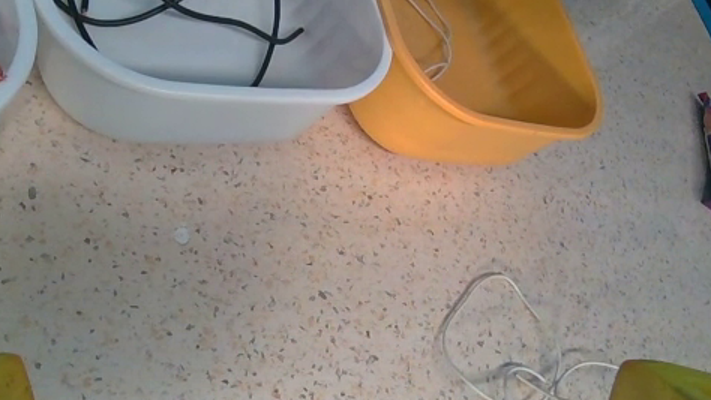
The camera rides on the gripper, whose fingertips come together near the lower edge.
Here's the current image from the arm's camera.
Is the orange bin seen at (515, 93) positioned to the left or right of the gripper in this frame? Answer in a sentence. To reach the orange bin seen at (515, 93), the hand has to go right.
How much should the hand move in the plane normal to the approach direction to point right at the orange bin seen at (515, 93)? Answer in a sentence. To center the orange bin seen at (515, 93) on the tool axis, the gripper moves 13.5 cm to the right and 6.0 cm down.
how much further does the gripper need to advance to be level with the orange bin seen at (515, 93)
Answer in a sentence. Moving straight along its axis, the tool tip reaches the level of the orange bin seen at (515, 93) after 32.1 cm.
